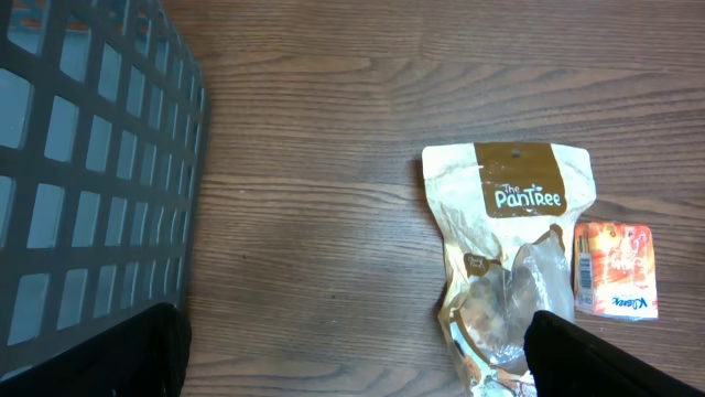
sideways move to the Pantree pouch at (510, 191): Right: 123 millimetres.
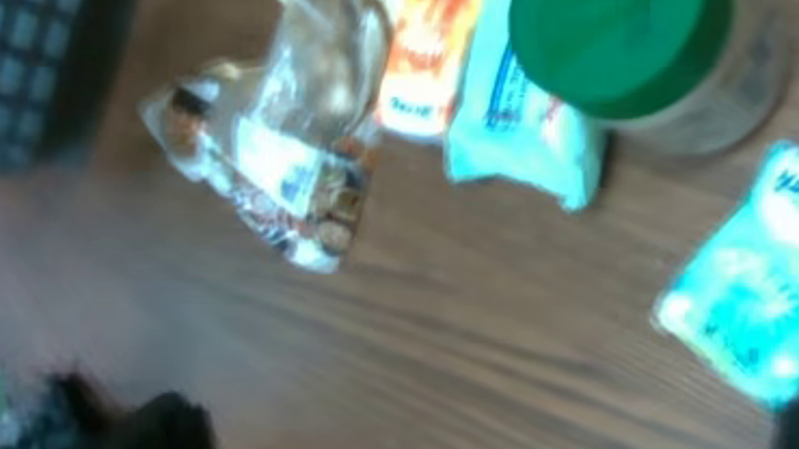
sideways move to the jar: Right: 38 millimetres.
